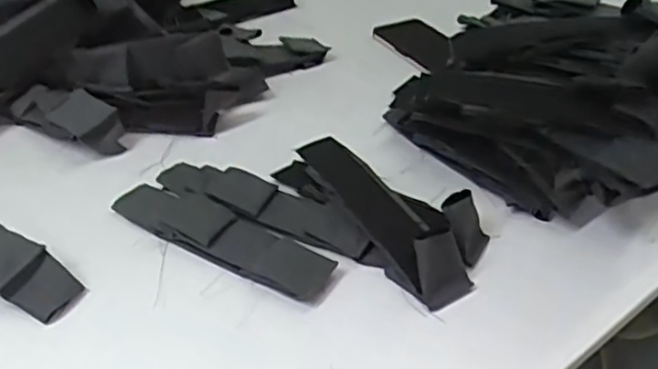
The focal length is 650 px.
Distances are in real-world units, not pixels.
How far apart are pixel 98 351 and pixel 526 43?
0.433 meters

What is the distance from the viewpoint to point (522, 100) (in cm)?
57.4

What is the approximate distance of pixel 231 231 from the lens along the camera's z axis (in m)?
0.538

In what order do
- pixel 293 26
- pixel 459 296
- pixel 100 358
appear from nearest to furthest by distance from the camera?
1. pixel 100 358
2. pixel 459 296
3. pixel 293 26

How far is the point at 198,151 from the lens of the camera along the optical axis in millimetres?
646

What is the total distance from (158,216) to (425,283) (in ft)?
0.762

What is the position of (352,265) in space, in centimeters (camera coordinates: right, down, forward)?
(1.9, 6.5, 52.3)

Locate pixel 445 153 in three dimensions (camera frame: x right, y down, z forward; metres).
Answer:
(0.115, -0.030, 0.639)

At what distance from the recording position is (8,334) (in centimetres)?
46.1

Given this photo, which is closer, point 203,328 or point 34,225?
point 203,328

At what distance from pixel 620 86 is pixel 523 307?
192 mm

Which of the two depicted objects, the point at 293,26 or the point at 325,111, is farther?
the point at 293,26

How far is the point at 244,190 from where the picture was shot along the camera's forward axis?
577mm

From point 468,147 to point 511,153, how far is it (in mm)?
45

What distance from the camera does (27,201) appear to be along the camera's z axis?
57.0 centimetres

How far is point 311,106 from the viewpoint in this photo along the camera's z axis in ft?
2.402

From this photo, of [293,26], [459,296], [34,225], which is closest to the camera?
[459,296]

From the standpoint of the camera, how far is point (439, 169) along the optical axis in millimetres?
646

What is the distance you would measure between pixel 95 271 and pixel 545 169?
0.388 metres

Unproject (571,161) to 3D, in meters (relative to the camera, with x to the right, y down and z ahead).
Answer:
(0.206, -0.020, 0.549)

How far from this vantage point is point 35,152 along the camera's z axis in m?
0.650

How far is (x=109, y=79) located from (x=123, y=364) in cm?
34.8

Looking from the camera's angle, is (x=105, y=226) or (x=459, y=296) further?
(x=105, y=226)
